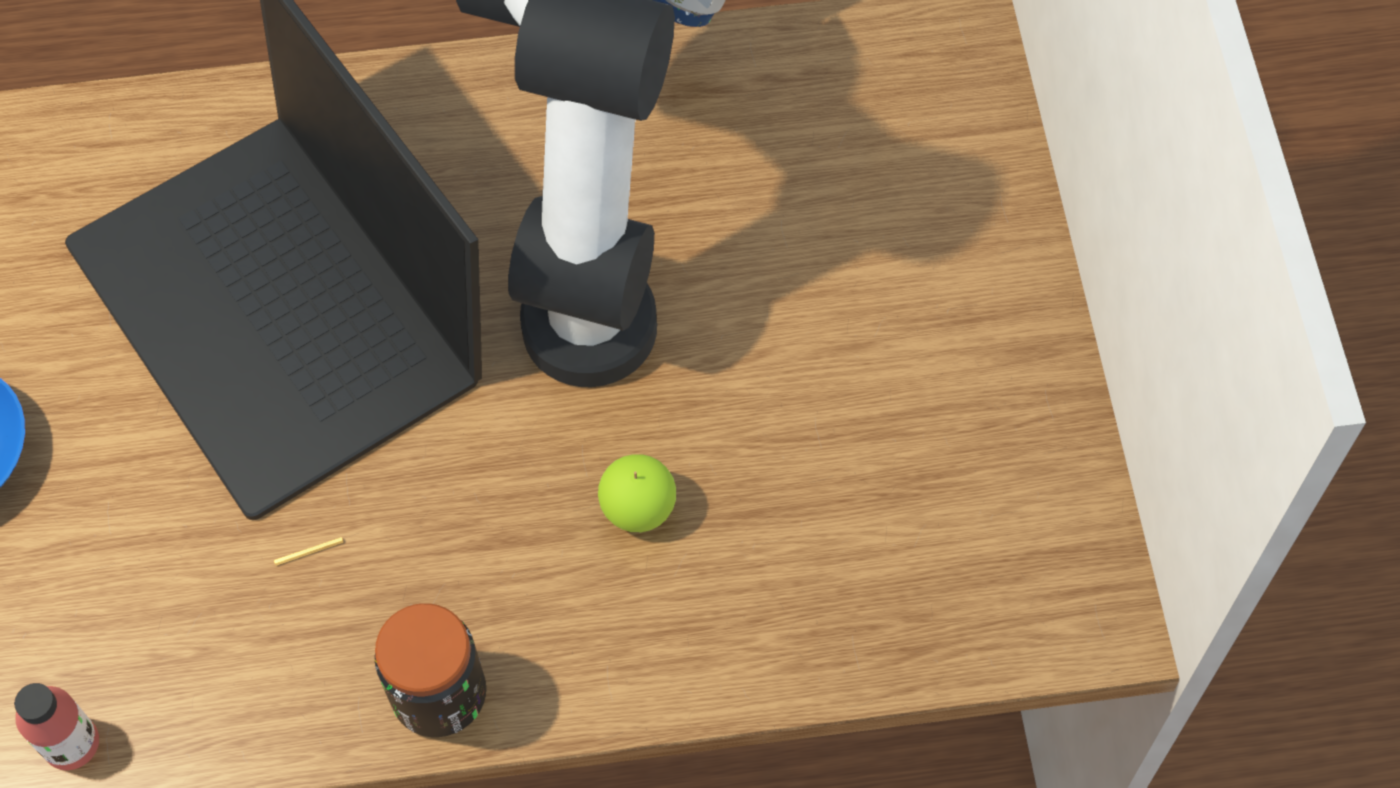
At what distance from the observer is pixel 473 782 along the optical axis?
2465mm

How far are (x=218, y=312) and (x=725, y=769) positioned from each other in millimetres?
893

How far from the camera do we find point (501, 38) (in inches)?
81.50

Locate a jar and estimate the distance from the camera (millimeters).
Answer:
[430, 670], 1647 millimeters

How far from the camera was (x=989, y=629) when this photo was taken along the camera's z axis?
1.776 m

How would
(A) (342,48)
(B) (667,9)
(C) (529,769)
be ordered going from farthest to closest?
(A) (342,48) → (C) (529,769) → (B) (667,9)

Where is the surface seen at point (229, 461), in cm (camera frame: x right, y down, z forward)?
(-41.5, 6.0, 184.5)

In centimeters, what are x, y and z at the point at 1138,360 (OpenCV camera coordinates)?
(37.0, -2.8, 176.4)

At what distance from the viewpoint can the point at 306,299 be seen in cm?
191.9

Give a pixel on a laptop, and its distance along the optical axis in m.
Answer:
(295, 283), 1.927 m

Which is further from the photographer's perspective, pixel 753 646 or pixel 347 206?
pixel 347 206

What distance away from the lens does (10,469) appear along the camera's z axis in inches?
71.32

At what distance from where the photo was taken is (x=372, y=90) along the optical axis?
204.3cm

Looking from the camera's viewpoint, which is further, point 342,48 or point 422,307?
point 342,48

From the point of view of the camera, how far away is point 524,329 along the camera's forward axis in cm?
187.9

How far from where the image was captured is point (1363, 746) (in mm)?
2472

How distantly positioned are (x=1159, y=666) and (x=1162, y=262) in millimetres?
350

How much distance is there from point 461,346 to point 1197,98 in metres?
0.690

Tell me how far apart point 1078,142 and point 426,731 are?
0.775 metres
